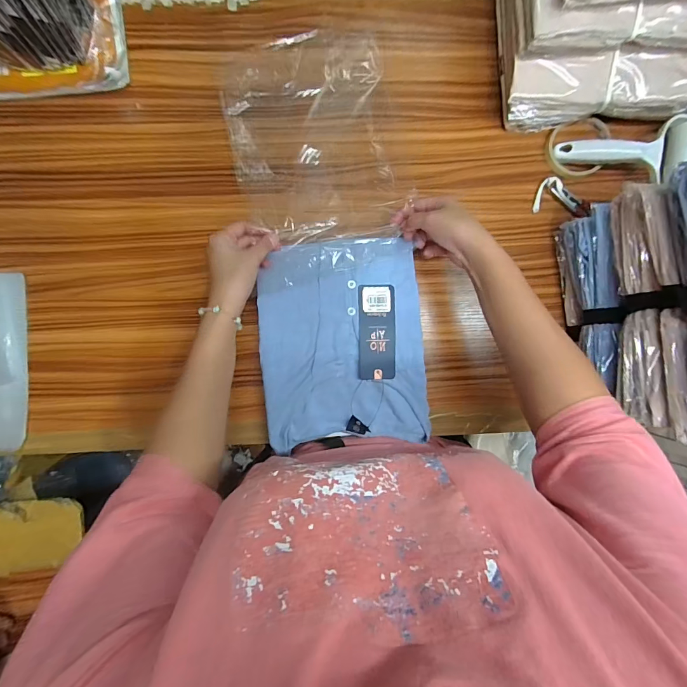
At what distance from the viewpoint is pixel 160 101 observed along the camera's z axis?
0.511m

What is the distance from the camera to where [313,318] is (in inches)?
18.87

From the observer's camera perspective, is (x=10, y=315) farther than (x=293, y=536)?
Yes

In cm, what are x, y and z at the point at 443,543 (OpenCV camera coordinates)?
(6.1, 12.2, 22.8)

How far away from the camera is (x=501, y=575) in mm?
205

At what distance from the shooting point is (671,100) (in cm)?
46.1

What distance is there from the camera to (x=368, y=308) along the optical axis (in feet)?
1.557

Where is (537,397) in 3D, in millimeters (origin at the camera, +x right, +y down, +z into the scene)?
(189, 52, 366)

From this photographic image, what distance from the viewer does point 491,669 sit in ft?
0.534

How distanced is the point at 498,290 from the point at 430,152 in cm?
25.2

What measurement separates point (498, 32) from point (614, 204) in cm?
29.9

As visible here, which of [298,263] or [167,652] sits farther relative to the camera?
[298,263]

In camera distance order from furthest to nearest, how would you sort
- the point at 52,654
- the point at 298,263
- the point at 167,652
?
the point at 298,263
the point at 52,654
the point at 167,652

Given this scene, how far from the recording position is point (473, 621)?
0.185m

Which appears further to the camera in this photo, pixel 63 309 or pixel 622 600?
pixel 63 309

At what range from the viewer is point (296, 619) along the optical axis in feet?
0.595

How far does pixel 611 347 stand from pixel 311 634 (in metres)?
0.450

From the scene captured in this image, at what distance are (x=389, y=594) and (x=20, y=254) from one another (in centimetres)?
59.8

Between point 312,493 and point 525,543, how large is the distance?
132 mm

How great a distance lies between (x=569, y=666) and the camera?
16.3 centimetres

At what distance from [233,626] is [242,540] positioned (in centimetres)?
4.6

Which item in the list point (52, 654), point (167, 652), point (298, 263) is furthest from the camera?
point (298, 263)

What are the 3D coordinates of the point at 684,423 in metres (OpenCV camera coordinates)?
(0.330, 0.078, 0.364)
